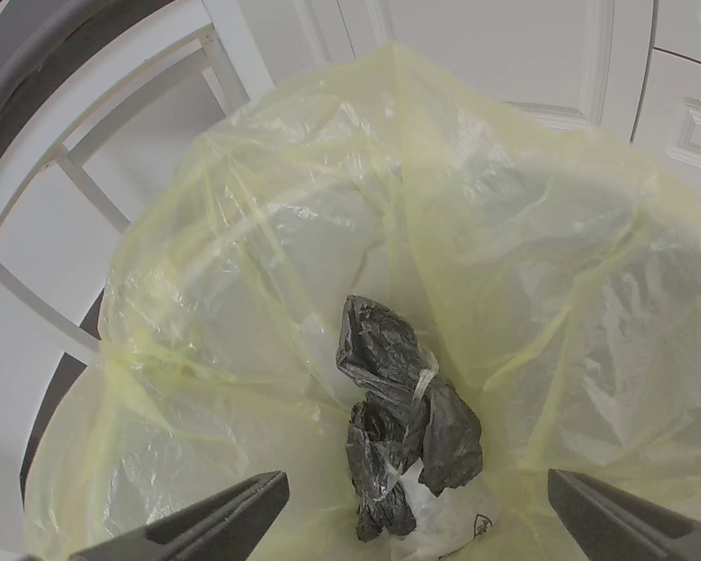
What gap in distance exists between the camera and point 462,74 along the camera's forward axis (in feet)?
1.109

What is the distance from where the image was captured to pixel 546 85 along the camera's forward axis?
280mm

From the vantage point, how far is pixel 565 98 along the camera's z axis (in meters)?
0.275

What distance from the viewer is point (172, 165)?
74.2cm
